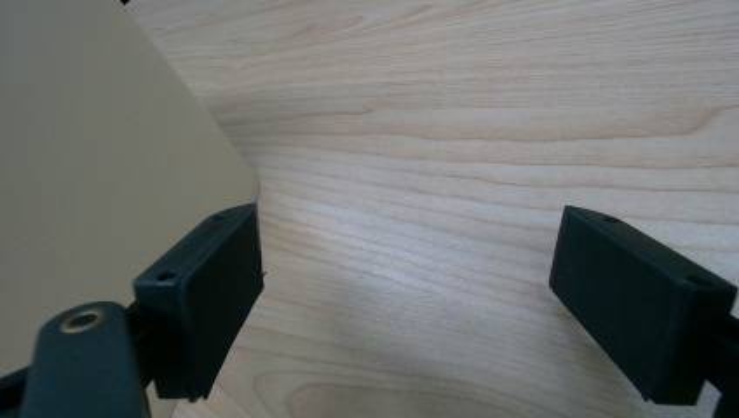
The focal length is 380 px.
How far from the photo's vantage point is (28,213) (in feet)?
0.318

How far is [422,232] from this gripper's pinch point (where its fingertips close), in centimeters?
2.6

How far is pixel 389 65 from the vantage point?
21.0 centimetres

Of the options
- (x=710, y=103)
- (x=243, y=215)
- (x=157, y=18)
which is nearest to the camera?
(x=243, y=215)

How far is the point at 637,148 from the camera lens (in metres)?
0.125

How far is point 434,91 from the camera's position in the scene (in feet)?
0.596

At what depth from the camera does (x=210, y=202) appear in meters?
0.153

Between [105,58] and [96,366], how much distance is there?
104 mm

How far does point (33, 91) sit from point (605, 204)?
0.542 ft

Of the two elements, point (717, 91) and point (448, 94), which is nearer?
point (717, 91)

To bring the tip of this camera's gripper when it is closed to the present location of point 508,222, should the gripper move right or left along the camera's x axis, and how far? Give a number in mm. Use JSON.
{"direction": "right", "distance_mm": 38}

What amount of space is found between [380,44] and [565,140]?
13.3cm

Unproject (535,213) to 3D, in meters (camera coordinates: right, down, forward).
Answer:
(0.055, 0.002, 0.125)

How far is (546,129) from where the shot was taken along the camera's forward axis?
14.3 cm

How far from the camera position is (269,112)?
8.96 inches

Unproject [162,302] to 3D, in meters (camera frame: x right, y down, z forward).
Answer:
(-0.034, 0.015, 0.062)

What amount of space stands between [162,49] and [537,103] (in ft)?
1.277

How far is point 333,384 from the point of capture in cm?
11.6

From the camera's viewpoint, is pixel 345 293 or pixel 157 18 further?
pixel 157 18

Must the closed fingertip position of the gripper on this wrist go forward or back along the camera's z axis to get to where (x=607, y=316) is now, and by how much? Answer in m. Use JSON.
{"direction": "back", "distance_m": 0.038}

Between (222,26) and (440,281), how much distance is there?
1.142 ft

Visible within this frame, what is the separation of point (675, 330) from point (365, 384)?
0.262 ft

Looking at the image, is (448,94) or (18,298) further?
(448,94)

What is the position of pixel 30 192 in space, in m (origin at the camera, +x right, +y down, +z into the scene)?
(-0.088, -0.004, 0.097)

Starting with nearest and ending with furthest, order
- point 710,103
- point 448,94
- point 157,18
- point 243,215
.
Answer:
1. point 243,215
2. point 710,103
3. point 448,94
4. point 157,18

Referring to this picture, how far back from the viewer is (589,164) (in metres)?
0.128

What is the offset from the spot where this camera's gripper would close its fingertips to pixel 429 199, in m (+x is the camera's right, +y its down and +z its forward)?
(0.014, -0.010, 0.032)
